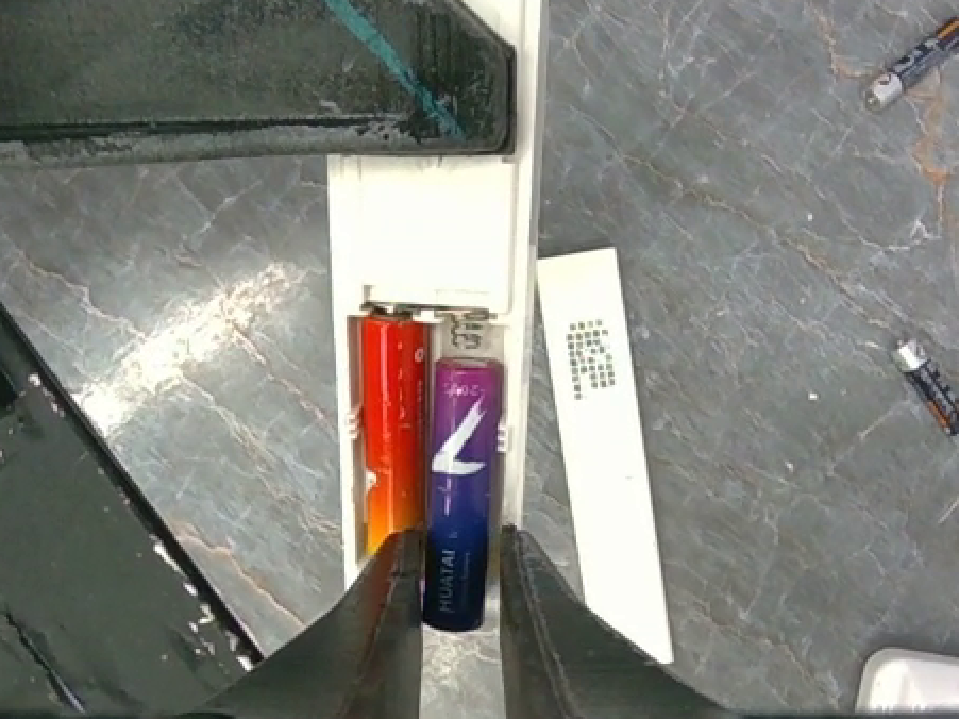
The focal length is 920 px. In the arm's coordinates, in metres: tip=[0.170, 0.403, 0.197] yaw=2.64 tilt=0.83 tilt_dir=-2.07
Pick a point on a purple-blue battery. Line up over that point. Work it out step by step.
Purple-blue battery: at (470, 377)
Going straight down, the gripper lands at: (461, 548)
Offset right in the picture ≈ 0.002 m
Offset up in the picture ≈ 0.027 m
Picture right, in the arm's axes = (cos(yaw), sin(yaw)) = (cos(2.64), sin(2.64)) = (-0.877, 0.481)
Picture up, in the arm's axes = (-sin(yaw), cos(yaw)) = (-0.481, -0.877)
Move = offset right × picture right + offset up × picture up = 0.002 × (-0.877, 0.481) + 0.027 × (-0.481, -0.877) = (-0.015, -0.023) m
Goal = tip + move = (0.170, 0.403) + (-0.015, -0.023) = (0.155, 0.380) m
Length of the move = √((-0.015)² + (-0.023)²) = 0.027 m
Lined up before moving (within 0.02 m)? 0.027 ≥ 0.02, so no
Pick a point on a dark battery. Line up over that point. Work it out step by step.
Dark battery: at (947, 407)
Going straight down, the gripper lands at: (461, 548)
Offset right in the picture ≈ 0.166 m
Offset up in the picture ≈ 0.019 m
Picture right, in the arm's axes = (cos(yaw), sin(yaw)) = (cos(2.64), sin(2.64)) = (-0.877, 0.481)
Picture up, in the arm's axes = (-sin(yaw), cos(yaw)) = (-0.481, -0.877)
Move = offset right × picture right + offset up × picture up = 0.166 × (-0.877, 0.481) + 0.019 × (-0.481, -0.877) = (-0.155, 0.063) m
Goal = tip + move = (0.170, 0.403) + (-0.155, 0.063) = (0.015, 0.466) m
Length of the move = √((-0.155)² + 0.063²) = 0.167 m
Lined up before moving (within 0.02 m)? 0.167 ≥ 0.02, so no
